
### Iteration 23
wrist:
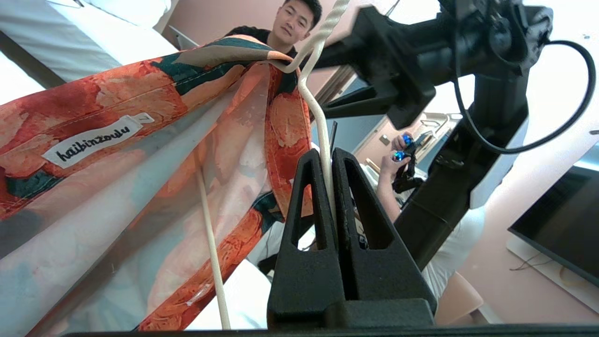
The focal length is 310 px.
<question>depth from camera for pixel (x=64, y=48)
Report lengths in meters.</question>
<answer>1.19 meters.</answer>

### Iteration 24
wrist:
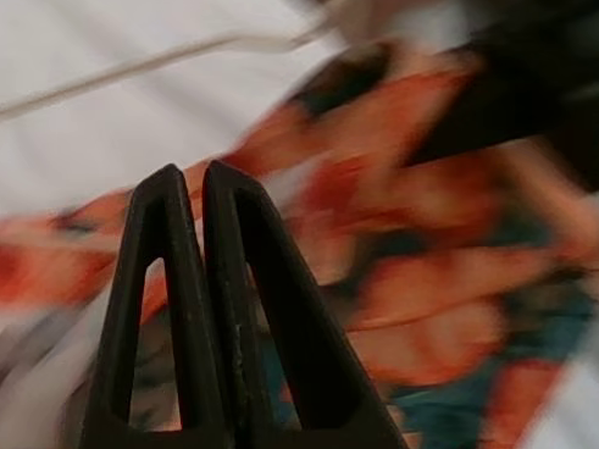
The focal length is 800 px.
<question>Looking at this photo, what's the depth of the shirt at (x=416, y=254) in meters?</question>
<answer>0.33 meters.</answer>
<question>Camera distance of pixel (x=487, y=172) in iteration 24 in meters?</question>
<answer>0.33 meters.</answer>
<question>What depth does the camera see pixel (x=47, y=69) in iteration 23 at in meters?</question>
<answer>1.21 meters.</answer>
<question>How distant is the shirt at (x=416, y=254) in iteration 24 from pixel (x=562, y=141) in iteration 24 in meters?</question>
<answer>0.07 meters.</answer>
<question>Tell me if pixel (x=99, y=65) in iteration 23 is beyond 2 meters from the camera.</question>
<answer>No.</answer>
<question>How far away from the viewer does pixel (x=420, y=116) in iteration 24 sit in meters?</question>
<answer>0.31 meters.</answer>
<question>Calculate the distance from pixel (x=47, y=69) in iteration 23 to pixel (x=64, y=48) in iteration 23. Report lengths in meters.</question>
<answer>0.12 meters.</answer>
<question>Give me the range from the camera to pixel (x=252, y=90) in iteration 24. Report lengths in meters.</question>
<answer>0.59 meters.</answer>
